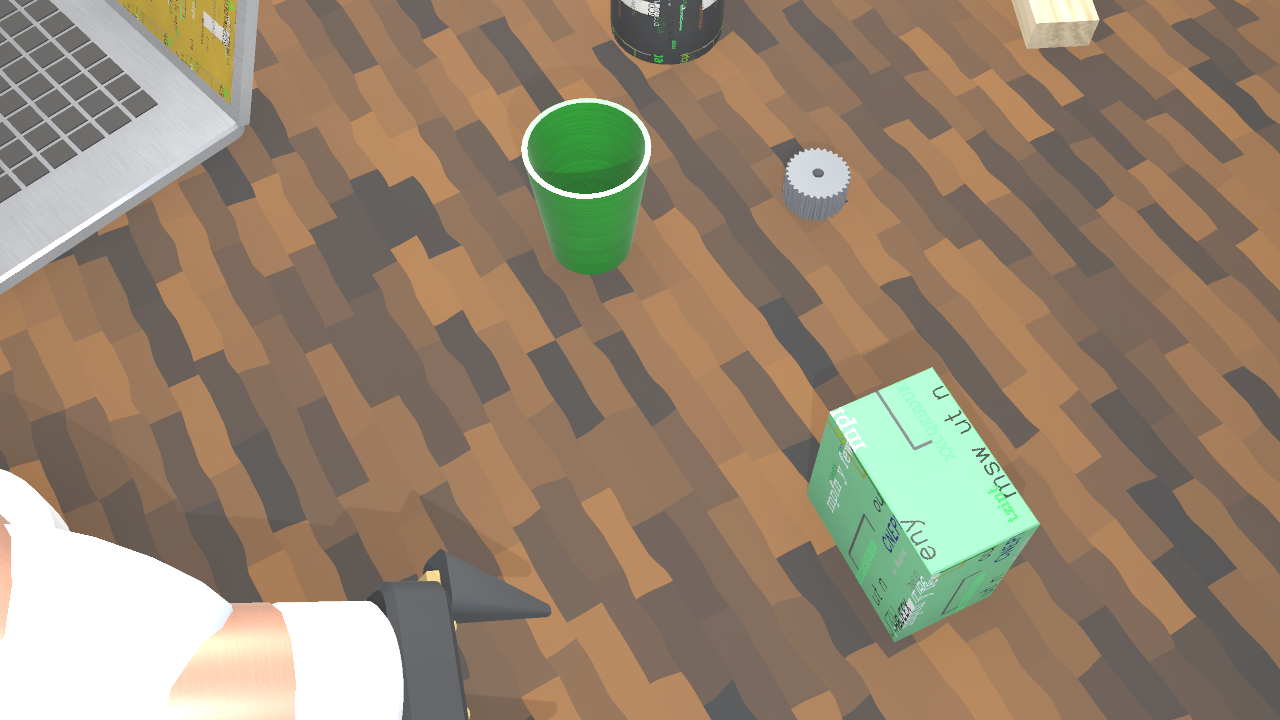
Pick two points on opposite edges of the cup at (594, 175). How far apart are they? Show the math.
Physical span ≈ 9.5 cm
Edge pixels: (571, 100), (621, 261)
Apparent span = √((621 - 571)² + (261 - 100)²) = 169 px
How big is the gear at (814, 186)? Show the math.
Physical span ≈ 4.4 cm
Edge pixels: (807, 219), (823, 149)
Apparent span = √((823 - 807)² + (219 - 149)²) = 72 px
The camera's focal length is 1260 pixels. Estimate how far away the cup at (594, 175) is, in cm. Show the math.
Depth = focal length · physical span / apparent span = 1260 · 9.5 / 169 = 70.8 cm
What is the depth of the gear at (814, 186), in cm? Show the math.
Depth = focal length · physical span / apparent span = 1260 · 4.4 / 72 = 77.0 cm
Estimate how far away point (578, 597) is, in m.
0.63
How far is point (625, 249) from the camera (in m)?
0.72
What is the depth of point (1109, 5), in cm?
84.2
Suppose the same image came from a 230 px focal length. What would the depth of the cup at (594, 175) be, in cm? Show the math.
Depth = focal length · physical span / apparent span = 230 · 9.5 / 169 = 12.9 cm
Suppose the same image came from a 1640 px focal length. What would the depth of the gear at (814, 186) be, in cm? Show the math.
Depth = focal length · physical span / apparent span = 1640 · 4.4 / 72 = 100.2 cm
